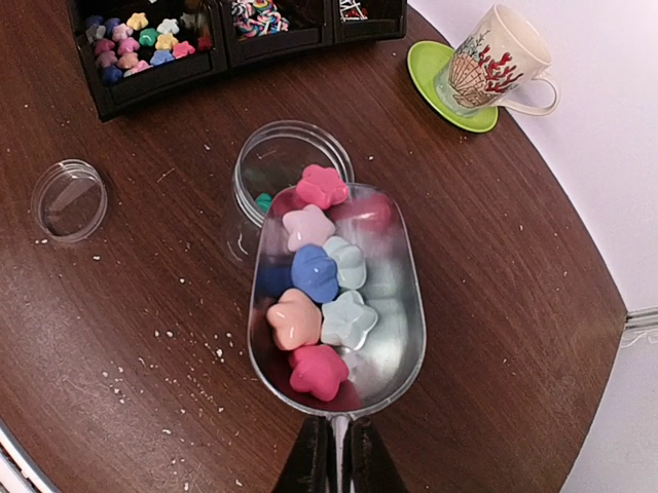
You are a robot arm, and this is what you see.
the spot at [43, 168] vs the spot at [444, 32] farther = The spot at [444, 32]
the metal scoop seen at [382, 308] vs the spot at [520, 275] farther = The spot at [520, 275]
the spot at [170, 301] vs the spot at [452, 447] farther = The spot at [452, 447]
